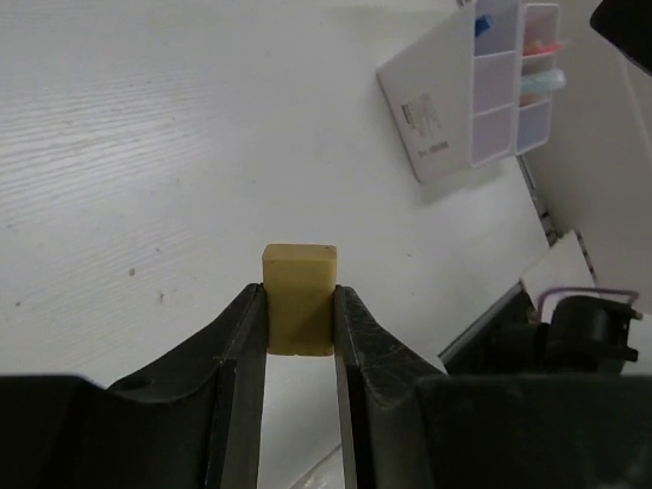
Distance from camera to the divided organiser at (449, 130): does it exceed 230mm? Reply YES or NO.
YES
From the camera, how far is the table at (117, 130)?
About 336mm
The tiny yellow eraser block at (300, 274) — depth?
About 137mm
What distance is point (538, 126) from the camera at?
About 594mm
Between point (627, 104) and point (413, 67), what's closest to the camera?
Point (413, 67)
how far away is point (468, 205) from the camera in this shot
About 587mm
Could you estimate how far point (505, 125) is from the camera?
About 526mm
